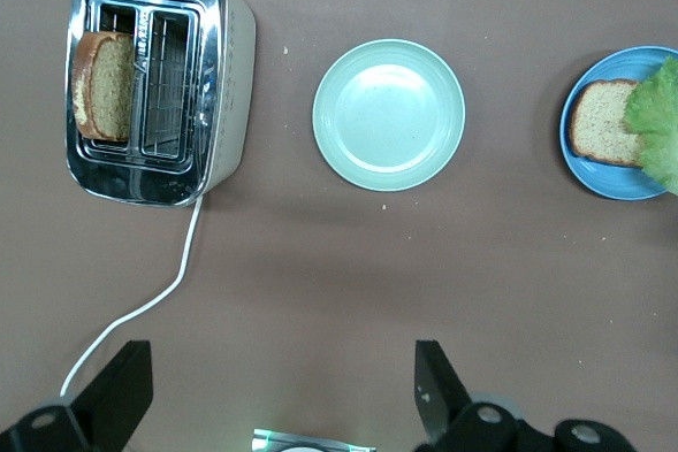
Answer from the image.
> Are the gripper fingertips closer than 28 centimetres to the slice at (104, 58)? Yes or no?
No
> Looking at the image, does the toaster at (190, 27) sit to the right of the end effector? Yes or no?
No
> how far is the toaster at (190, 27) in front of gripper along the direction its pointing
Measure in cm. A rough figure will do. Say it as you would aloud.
Twenty-seven centimetres
